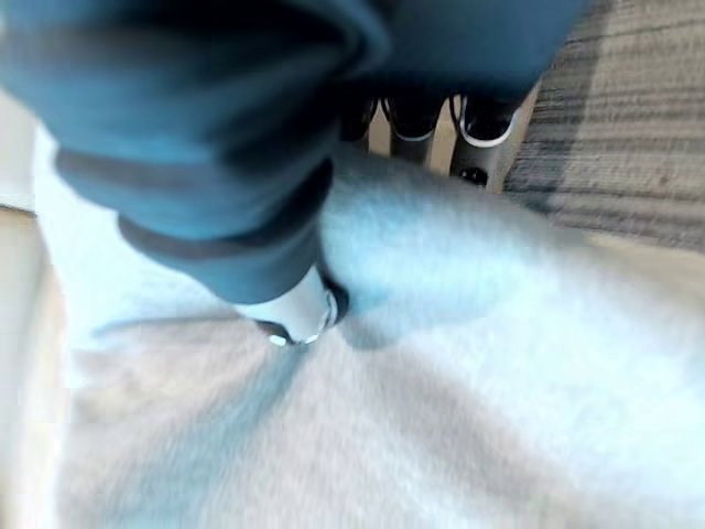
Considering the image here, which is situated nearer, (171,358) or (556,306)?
(556,306)

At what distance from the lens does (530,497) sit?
92mm

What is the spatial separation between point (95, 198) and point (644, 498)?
0.470ft

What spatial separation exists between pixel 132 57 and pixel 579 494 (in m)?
0.129

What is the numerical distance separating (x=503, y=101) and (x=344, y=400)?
0.296 feet

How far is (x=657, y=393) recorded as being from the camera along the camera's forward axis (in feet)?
0.270

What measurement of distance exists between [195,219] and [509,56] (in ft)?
0.216

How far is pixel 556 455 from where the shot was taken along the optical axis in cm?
9.2

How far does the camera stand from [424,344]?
10.1cm

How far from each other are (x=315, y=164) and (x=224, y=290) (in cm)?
3.6

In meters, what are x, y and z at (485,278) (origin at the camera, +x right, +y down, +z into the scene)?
(0.038, -0.001, 0.090)

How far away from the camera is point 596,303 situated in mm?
84

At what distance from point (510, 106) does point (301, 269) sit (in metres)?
0.066

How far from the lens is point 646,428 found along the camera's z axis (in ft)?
0.277

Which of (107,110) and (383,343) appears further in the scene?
(383,343)

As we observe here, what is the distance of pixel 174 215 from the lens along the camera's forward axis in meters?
0.061

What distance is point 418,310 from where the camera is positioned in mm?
100

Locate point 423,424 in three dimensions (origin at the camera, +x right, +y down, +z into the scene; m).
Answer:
(0.025, 0.041, 0.099)

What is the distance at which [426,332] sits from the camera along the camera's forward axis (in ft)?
0.329

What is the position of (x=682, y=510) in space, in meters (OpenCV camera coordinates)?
(0.084, 0.056, 0.082)

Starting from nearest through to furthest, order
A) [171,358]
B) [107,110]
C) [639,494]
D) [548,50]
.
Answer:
[107,110], [548,50], [639,494], [171,358]

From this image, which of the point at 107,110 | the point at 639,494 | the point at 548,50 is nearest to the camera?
the point at 107,110

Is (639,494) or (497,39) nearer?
(497,39)
